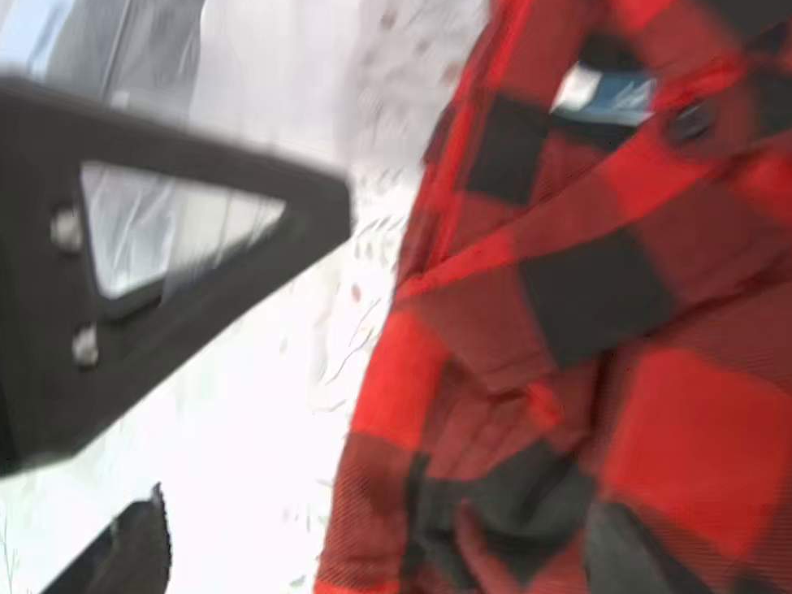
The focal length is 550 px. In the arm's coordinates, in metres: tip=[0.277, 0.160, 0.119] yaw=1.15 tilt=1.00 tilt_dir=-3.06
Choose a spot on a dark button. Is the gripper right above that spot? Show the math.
Dark button: at (689, 126)
Going straight down, the gripper lands at: (539, 507)
Offset right in the image ≈ 0.053 m
Offset up in the image ≈ 0.098 m
Image right, in the arm's axes = (cos(yaw), sin(yaw)) = (cos(1.15), sin(1.15)) = (0.408, 0.913)
Image up, in the arm's axes = (-sin(yaw), cos(yaw)) = (-0.913, 0.408)
Move = offset right · image right + offset up · image up = 0.053 · (0.408, 0.913) + 0.098 · (-0.913, 0.408) = (-0.068, 0.088) m
Goal = tip + move = (0.277, 0.160) + (-0.068, 0.088) = (0.209, 0.248) m
Length of the move = √((-0.068)² + 0.088²) = 0.111 m
Lined up (within 0.02 m)? 0.111 ≥ 0.02, so no
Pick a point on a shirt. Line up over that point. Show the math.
Shirt: at (781, 326)
Going straight down, the gripper lands at: (539, 507)
Offset right in the image ≈ 0.064 m
Offset up in the image ≈ 0.042 m
Image right, in the arm's axes = (cos(yaw), sin(yaw)) = (cos(1.15), sin(1.15)) = (0.408, 0.913)
Image up, in the arm's axes = (-sin(yaw), cos(yaw)) = (-0.913, 0.408)
Move = offset right · image right + offset up · image up = 0.064 · (0.408, 0.913) + 0.042 · (-0.913, 0.408) = (-0.012, 0.076) m
Goal = tip + move = (0.277, 0.160) + (-0.012, 0.076) = (0.265, 0.236) m
Length of the move = √((-0.012)² + 0.076²) = 0.077 m
Lined up before the move (within 0.02 m)? 0.077 ≥ 0.02, so no
